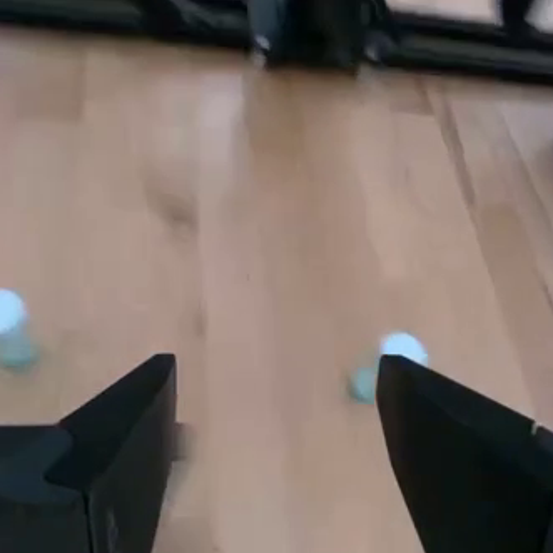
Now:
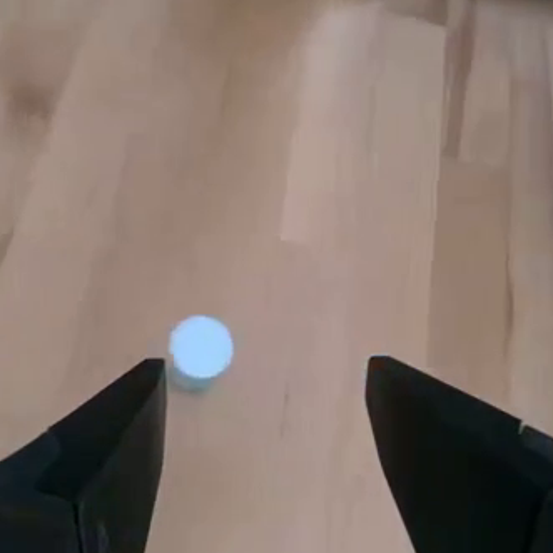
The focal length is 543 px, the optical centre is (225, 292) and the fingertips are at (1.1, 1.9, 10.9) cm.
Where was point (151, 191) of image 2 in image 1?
[286, 264]
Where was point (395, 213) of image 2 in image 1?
[452, 248]
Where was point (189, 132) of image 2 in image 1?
[296, 218]
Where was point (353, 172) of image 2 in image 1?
[415, 226]
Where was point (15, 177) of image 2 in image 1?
[188, 272]
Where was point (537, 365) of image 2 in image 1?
out of view
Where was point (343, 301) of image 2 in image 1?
[444, 316]
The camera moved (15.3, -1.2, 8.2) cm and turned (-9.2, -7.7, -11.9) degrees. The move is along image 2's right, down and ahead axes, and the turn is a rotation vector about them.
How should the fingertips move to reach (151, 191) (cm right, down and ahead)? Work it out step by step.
In image 1: (286, 264)
Lens distortion: small
Corrected for the turn = (286, 264) rotated by (9.2, 7.7, 11.9) degrees = (377, 195)
Parallax in x = 377 − 151 = 226 px
Pixels from centre = 377 − 225 = 152 px
Depth = (focal length × move right − pixels from centre × move ahead) / parallax = (543 × 15.3 − 152 × 8.2) / 226 = (8307.9 − 1246.4) / 226 = 7061.5 / 226 = 31.2 cm
Right of the camera = (x − centre x) × depth / focal length = (151 − 225) × 31.2 / 543 = -4.3 cm
Down from the camera = (y − centre y) × depth / focal length = (191 − 292) × 31.2 / 543 = -5.8 cm
Offset = (right, down, depth) − fingertips = (-4.3, -5.8, 31.2) − (1.1, 1.9, 10.9) = (-5.4, -7.7, 20.3) cm
Between the fingers? no
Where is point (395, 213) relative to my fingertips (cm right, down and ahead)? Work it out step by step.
In image 1: (452, 248)
Lens distortion: small
Corrected for the turn = (452, 248) rotated by (9.2, 7.7, 11.9) degrees = (563, 213)
Parallax in x = 563 − 395 = 168 px
Pixels from centre = 563 − 225 = 338 px
Depth = (focal length × move right − pixels from centre × move ahead) / parallax = (543 × 15.3 − 338 × 8.2) / 168 = (8307.9 − 2771.6) / 168 = 5536.3 / 168 = 33.0 cm
Right of the camera = (x − centre x) × depth / focal length = (395 − 225) × 33.0 / 543 = 10.3 cm
Down from the camera = (y − centre y) × depth / focal length = (213 − 292) × 33.0 / 543 = -4.8 cm
Offset = (right, down, depth) − fingertips = (10.3, -4.8, 33.0) − (1.1, 1.9, 10.9) = (9.2, -6.7, 22.1) cm
Between the fingers? no
